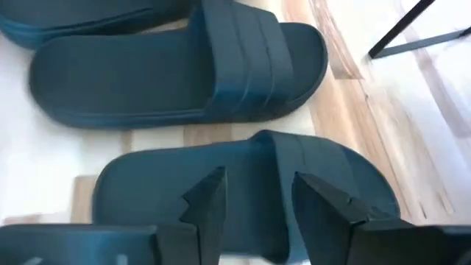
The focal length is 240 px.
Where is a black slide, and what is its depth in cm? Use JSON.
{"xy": [231, 69], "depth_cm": 18.2}
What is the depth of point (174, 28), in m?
0.270
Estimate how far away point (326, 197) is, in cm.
7.3
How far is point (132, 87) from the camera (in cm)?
20.3
